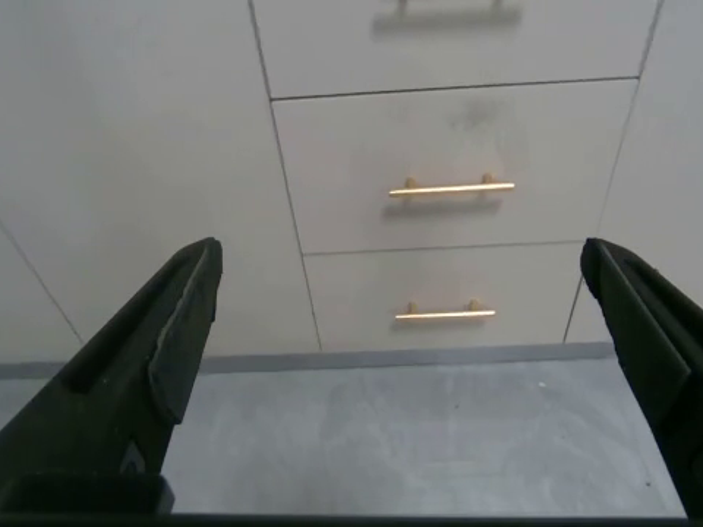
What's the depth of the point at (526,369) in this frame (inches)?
31.9 in
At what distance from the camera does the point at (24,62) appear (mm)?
519 mm
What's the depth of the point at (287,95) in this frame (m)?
0.542 m
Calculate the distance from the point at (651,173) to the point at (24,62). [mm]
749 mm
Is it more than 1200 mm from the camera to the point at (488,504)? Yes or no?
No
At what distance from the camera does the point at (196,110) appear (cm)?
55.6 cm
